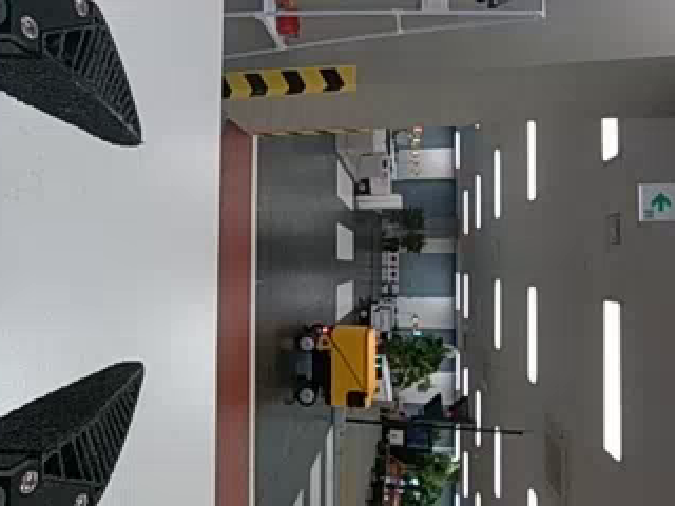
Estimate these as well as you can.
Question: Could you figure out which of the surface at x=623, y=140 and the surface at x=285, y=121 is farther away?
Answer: the surface at x=623, y=140

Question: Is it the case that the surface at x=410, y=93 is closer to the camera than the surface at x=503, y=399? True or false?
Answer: true

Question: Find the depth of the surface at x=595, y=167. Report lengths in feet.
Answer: ~13.7 feet

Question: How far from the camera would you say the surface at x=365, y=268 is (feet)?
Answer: ~34.9 feet

